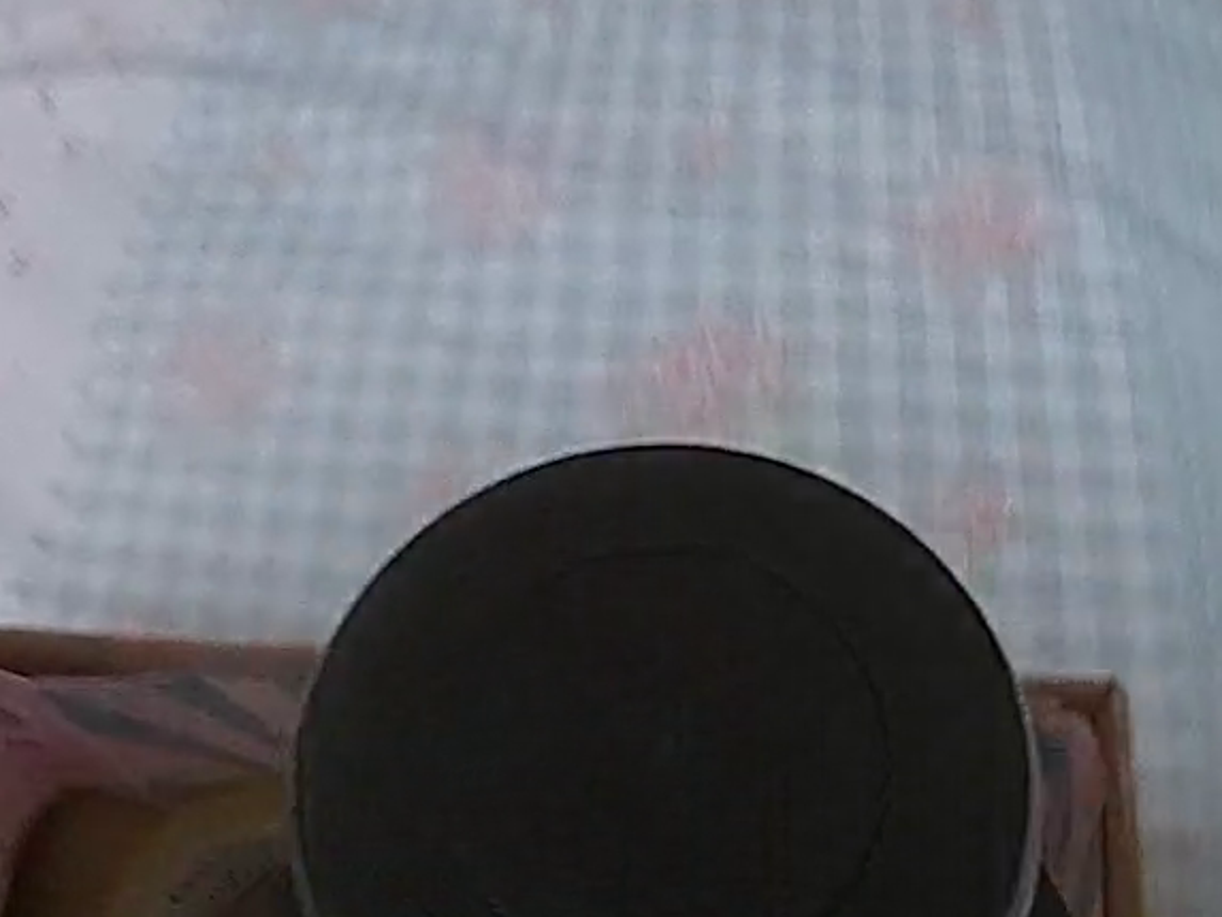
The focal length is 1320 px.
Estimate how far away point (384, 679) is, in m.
0.090
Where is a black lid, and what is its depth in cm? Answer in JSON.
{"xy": [662, 779], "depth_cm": 8.5}
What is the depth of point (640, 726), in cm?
8.7
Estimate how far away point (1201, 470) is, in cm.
36.5
